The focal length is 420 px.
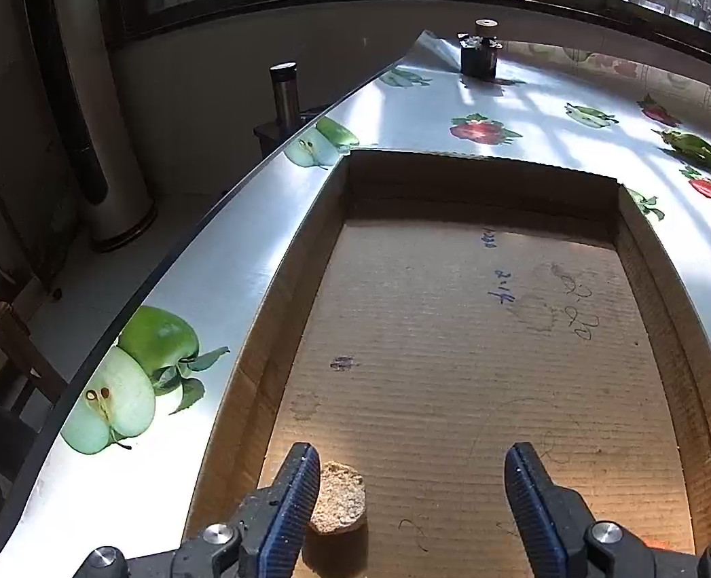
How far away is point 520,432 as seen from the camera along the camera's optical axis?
16.2 centimetres

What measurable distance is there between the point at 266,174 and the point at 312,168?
0.141 ft

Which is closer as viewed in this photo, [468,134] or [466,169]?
[466,169]

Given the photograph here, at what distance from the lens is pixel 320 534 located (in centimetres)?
13.9

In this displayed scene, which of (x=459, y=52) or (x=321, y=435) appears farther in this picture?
(x=459, y=52)

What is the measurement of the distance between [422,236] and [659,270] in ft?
0.494

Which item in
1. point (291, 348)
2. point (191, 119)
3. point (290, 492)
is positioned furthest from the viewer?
point (191, 119)

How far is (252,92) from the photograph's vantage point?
144.8 centimetres

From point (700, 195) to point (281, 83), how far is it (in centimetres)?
102.4

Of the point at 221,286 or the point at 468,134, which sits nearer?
the point at 221,286

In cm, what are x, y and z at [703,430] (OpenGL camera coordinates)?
(15.5, -6.0, -13.1)

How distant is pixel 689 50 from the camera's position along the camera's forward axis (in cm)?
81.3

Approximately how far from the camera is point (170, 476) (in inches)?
6.34

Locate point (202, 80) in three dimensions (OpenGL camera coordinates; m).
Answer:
(-0.635, 0.846, -1.456)

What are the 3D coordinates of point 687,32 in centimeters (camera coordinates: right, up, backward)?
(100.4, 89.6, -83.3)

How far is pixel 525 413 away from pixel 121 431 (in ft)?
0.630

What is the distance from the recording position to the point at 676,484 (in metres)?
0.130

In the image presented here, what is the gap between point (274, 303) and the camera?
0.633 ft

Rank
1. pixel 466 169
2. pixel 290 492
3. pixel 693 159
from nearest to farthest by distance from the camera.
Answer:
pixel 290 492
pixel 466 169
pixel 693 159

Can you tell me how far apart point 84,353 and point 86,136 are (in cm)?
84.8

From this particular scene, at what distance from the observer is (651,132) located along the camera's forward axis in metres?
0.435

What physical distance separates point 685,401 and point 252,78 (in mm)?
1621

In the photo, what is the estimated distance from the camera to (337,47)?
1.251m
